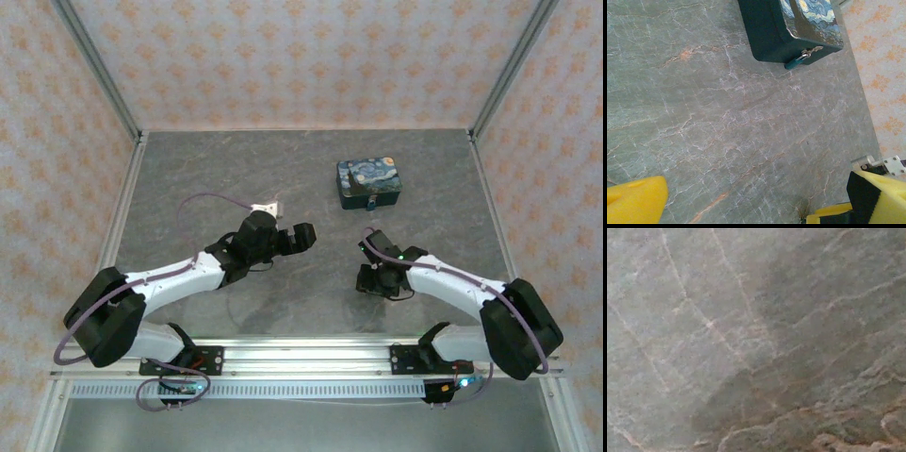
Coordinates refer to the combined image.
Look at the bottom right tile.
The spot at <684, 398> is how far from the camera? 94 mm.
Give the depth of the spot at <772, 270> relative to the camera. 85 mm.
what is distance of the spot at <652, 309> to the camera 92 mm.
